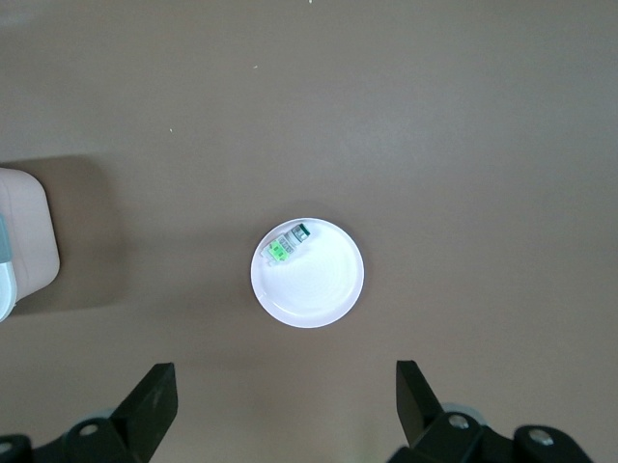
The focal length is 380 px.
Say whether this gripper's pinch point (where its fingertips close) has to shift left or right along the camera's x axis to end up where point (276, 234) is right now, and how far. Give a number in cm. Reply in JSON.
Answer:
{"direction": "left", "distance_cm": 4.5}

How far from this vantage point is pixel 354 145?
59.6cm

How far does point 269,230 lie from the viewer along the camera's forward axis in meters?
0.619

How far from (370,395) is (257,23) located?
2.121ft

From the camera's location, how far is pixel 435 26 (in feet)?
1.865

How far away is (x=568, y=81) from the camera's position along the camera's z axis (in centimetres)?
57.7

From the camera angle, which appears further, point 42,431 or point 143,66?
point 42,431

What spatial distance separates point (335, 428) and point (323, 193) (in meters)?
0.423

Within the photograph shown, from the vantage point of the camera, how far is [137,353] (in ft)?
2.144

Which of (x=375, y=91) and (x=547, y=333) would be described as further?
(x=547, y=333)

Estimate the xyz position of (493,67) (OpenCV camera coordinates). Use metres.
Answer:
(0.284, -0.259, 0.576)

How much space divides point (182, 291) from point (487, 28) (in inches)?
25.38

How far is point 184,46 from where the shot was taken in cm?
57.8

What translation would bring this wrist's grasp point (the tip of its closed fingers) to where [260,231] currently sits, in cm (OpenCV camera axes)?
(-7.3, -6.3, 45.6)

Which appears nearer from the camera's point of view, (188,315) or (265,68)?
(265,68)

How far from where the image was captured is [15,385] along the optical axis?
0.666 m

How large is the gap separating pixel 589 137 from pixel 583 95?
0.215ft

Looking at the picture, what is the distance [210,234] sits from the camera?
62.1 centimetres

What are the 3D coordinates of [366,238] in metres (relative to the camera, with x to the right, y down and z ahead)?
(0.091, 0.009, 0.618)

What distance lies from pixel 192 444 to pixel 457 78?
30.58 inches

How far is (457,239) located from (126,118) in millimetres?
573

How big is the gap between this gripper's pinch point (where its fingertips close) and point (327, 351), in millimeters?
508

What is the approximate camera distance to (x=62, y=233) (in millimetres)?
624

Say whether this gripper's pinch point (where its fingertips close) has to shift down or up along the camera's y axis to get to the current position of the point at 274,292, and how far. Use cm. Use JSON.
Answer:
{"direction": "down", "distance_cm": 4.1}

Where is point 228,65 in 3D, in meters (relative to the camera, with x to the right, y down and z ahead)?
(-0.129, -0.263, 0.581)
